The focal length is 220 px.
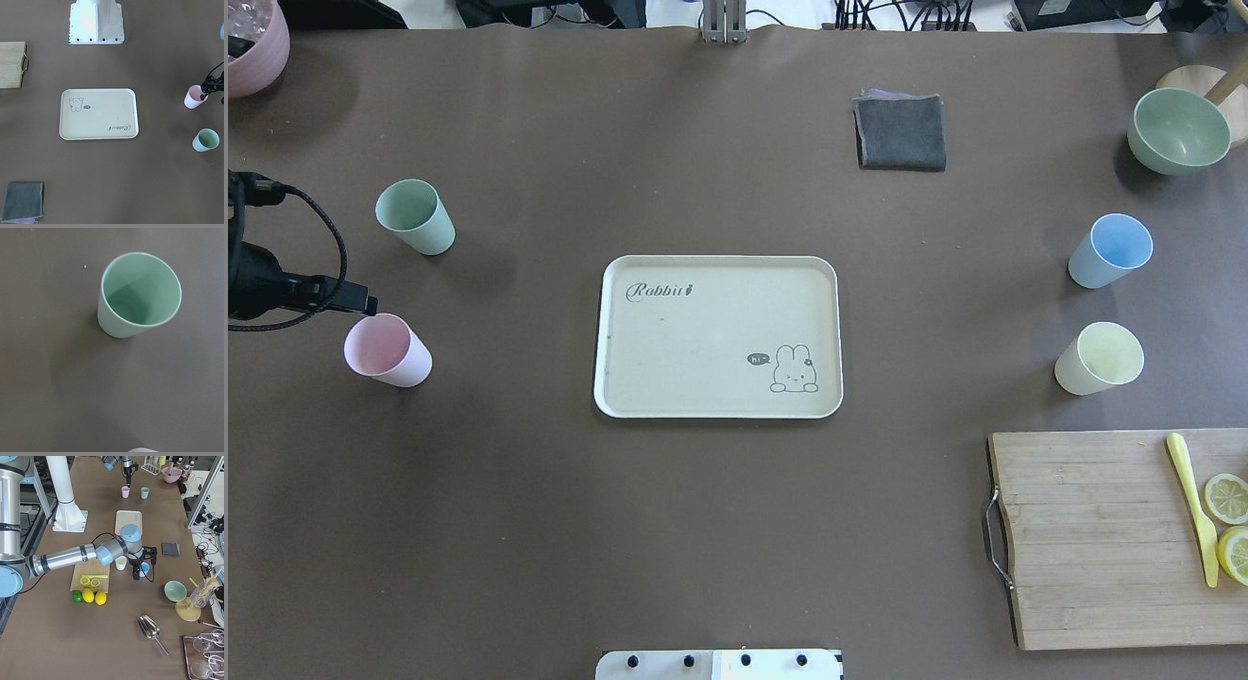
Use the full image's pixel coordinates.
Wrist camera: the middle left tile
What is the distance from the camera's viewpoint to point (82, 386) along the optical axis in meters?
0.25

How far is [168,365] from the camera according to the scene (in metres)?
0.28

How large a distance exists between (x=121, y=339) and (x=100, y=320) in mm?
41

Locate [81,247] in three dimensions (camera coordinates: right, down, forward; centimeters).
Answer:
(-4.1, -12.3, 28.8)

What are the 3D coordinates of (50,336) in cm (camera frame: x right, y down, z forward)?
(-7.2, -0.4, 25.1)

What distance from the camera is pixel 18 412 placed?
0.22 meters

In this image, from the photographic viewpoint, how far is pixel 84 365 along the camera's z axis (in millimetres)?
252

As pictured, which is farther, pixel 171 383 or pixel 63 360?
pixel 171 383

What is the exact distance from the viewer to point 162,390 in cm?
26.8

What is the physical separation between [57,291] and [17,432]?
0.545 feet

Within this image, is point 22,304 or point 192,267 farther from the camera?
point 192,267

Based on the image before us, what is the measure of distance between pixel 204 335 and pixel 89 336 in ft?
0.51

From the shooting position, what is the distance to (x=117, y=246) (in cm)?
30.2

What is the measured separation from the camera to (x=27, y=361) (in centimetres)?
23.8

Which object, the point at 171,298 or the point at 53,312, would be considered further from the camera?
the point at 53,312

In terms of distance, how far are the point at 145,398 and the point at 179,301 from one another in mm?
122

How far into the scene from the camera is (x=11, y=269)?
25.9 centimetres
